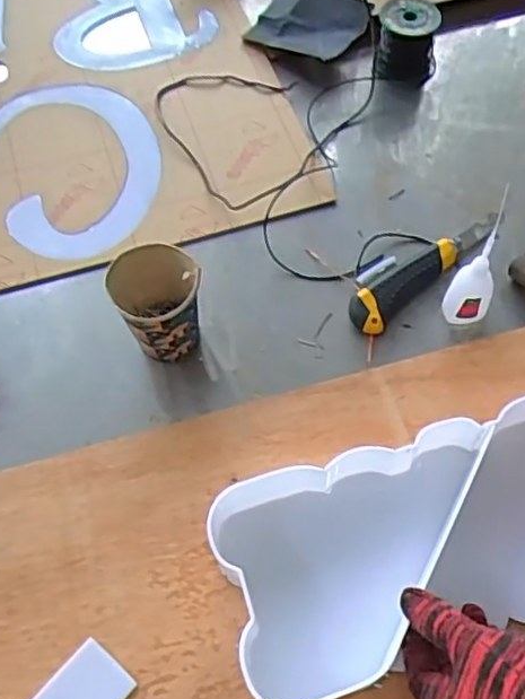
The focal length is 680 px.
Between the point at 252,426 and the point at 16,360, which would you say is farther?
the point at 16,360

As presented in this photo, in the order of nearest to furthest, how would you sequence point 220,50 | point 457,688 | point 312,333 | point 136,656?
point 457,688, point 136,656, point 312,333, point 220,50

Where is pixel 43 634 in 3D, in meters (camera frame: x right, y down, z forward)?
(-0.161, 0.210, 0.513)

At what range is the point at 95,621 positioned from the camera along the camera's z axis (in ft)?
1.686

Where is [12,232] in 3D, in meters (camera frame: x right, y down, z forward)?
(-0.253, -0.120, 0.722)

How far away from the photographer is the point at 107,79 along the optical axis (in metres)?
0.835

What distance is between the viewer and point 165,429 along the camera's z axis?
0.591 meters

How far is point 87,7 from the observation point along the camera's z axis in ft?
2.952

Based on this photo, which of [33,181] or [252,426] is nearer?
[252,426]

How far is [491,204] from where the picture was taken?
72.3 centimetres

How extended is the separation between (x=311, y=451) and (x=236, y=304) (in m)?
0.170

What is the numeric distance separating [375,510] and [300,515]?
2.42 inches

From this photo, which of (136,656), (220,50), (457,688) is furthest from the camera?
(220,50)

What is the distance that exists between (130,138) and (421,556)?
54.8 cm

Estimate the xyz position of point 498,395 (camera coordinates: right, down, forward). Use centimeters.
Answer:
(21.1, 4.1, 59.5)

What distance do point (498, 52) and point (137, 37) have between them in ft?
1.485

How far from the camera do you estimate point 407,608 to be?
447mm

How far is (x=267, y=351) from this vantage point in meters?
0.641

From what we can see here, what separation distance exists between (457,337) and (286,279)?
0.584 ft

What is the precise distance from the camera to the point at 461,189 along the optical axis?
2.421 feet

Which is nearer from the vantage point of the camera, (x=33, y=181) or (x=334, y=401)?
(x=334, y=401)

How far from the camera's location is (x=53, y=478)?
0.572m

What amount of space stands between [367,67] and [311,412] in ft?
1.491
